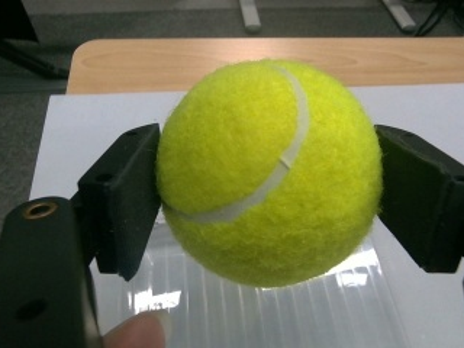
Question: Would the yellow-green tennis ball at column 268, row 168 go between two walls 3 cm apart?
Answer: No.

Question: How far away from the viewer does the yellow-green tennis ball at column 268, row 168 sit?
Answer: 7.8 cm.

